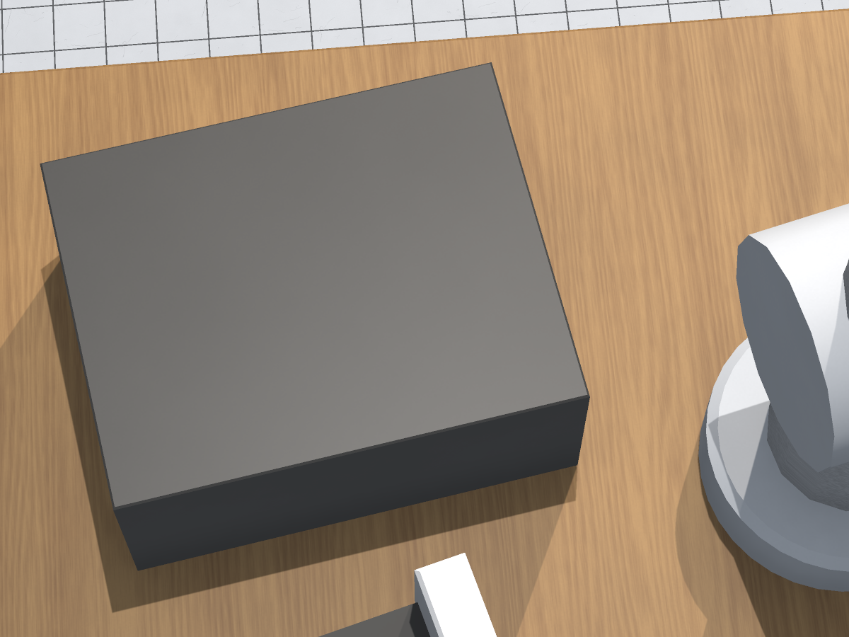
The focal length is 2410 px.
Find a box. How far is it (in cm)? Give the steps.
Location: (315, 315)
Edges: (83, 368), (551, 263)
Size in the image = sqrt((551 - 83)^2 + (368 - 263)^2) = 480 px
Real size ≈ 17.5 cm
Distance = focal length * real size / size in the image = 2410 * 17.5 / 480 = 87.9 cm
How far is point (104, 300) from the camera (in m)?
0.88
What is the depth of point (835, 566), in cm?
89.3
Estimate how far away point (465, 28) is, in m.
2.06
